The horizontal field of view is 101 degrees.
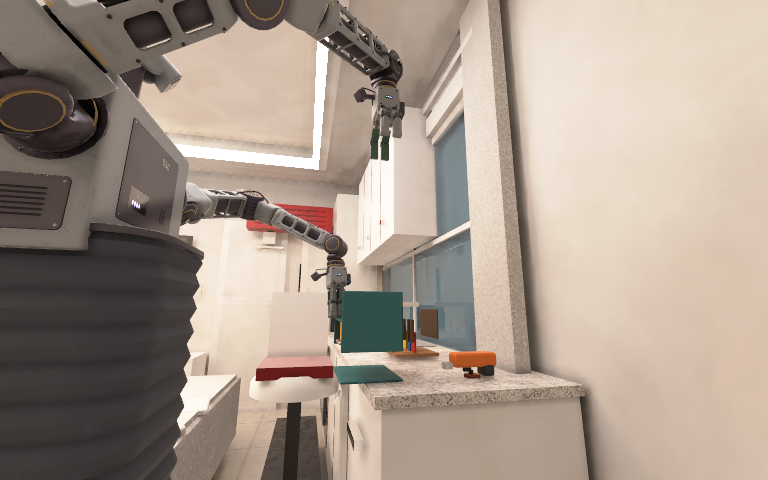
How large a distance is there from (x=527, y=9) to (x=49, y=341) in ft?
5.73

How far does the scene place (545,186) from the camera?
115.5 cm

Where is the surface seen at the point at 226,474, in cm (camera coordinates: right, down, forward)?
(-105.8, 157.6, 214.2)

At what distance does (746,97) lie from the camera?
626 mm

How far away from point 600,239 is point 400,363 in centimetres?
83.8

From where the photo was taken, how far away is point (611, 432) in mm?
860

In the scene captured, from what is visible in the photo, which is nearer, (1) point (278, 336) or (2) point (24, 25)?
(2) point (24, 25)

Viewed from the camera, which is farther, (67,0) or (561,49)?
(561,49)

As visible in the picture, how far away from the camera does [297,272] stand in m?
3.87

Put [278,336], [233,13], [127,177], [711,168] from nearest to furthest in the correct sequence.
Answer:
[233,13] → [127,177] → [711,168] → [278,336]

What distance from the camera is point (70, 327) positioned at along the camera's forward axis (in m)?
0.46

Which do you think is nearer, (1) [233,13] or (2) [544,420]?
(1) [233,13]

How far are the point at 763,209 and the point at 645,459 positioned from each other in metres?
0.62

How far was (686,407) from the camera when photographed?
0.70 meters

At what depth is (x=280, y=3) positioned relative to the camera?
0.52 metres

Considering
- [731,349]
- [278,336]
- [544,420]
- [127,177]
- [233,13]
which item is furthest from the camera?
[278,336]

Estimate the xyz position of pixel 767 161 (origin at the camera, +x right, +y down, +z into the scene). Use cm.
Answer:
(71.2, -14.6, 59.2)

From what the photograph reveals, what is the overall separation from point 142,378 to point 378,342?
0.59m

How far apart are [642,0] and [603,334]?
2.959 feet

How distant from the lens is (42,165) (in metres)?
0.47

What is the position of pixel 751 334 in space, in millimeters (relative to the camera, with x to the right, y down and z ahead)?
(692, 178, 600)

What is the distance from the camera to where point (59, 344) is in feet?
1.45

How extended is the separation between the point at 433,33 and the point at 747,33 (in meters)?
1.57
